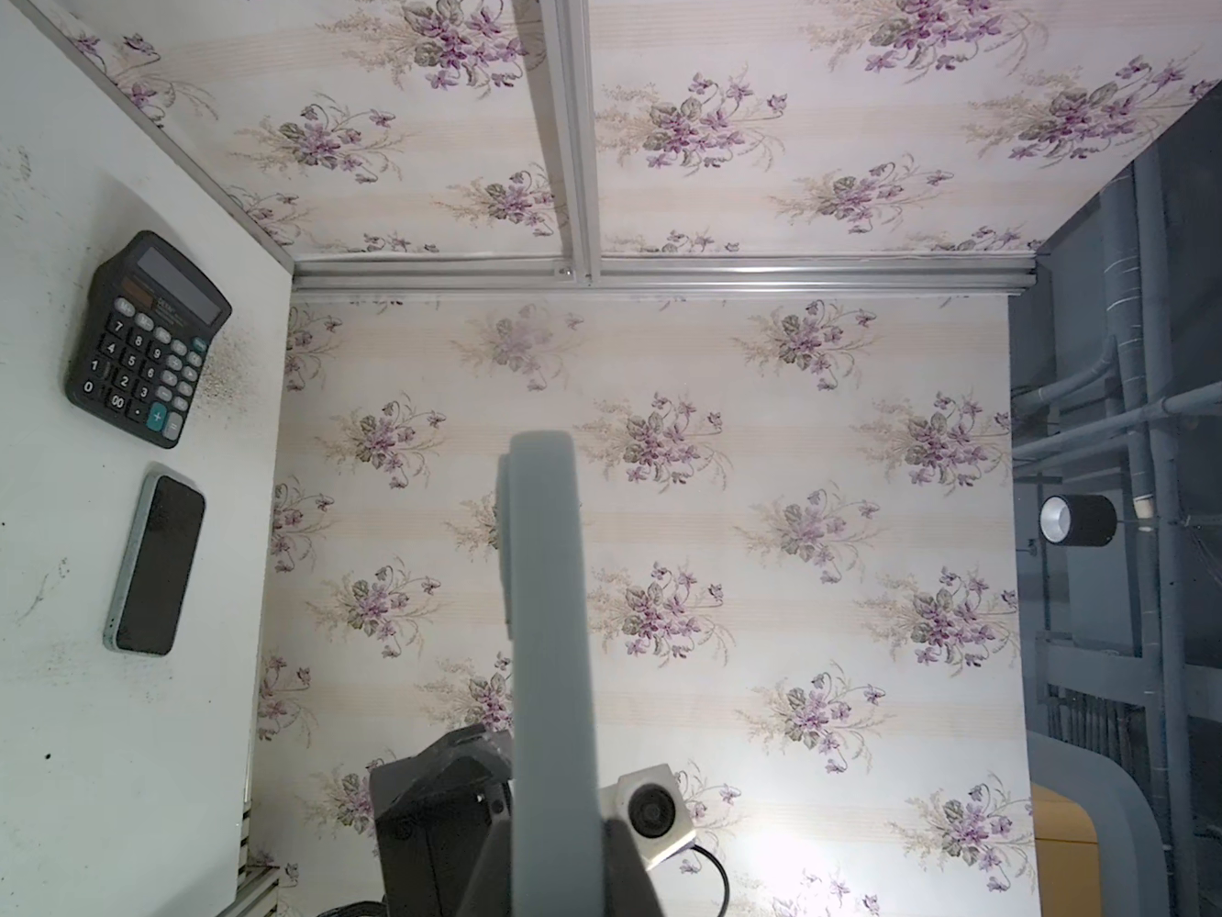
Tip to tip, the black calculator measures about 14.9 cm.
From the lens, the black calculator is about 53.4 cm away.
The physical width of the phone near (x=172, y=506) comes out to 6.1 cm.
